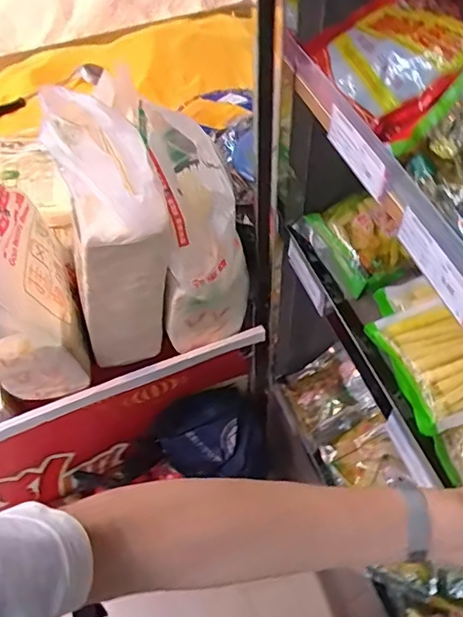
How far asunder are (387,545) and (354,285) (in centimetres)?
32.9

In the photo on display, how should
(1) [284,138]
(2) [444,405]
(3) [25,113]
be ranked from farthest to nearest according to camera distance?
(3) [25,113], (1) [284,138], (2) [444,405]

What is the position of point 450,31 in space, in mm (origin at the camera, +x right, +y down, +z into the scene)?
(181, -229, 434)

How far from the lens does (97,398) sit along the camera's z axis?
0.937m

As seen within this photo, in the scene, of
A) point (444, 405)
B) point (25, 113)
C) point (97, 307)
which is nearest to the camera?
point (444, 405)

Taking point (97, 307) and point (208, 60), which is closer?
point (97, 307)

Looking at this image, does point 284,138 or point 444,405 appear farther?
point 284,138

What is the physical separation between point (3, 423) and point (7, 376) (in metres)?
0.096

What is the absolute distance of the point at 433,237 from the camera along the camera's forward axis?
0.396 m

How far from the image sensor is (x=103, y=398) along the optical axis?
0.942 metres

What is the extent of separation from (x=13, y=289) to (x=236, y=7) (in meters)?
1.136

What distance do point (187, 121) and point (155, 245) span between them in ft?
0.654

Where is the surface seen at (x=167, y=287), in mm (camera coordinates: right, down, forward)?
(-99, -33, 816)

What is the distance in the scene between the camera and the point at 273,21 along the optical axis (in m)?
0.497

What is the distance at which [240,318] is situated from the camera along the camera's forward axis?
946 mm

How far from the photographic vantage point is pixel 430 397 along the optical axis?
0.546 m

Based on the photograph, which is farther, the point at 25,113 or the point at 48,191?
the point at 25,113

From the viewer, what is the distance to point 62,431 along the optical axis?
976 mm

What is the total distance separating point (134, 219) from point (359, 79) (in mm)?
307

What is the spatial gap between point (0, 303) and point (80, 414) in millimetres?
312

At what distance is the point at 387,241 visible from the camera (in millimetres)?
651

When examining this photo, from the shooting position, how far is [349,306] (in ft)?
2.097

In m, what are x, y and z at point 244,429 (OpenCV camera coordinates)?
(0.027, 0.260, 1.147)
